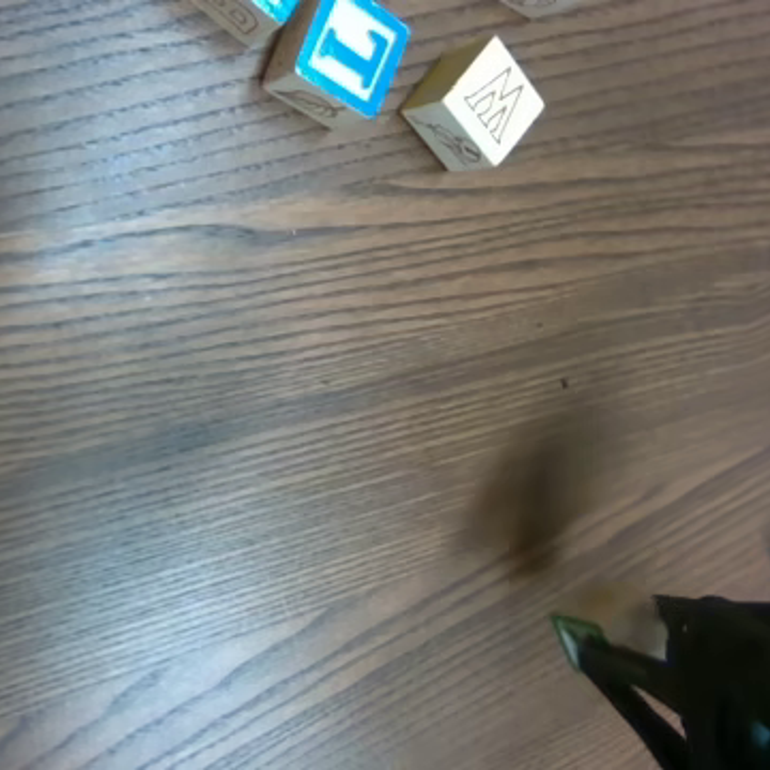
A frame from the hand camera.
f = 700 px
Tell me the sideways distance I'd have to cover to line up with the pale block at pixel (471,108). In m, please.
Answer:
right 0.054
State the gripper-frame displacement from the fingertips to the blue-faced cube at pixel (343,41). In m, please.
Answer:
right 0.011, up 0.074, forward 0.157
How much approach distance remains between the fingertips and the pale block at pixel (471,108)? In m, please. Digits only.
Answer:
0.171
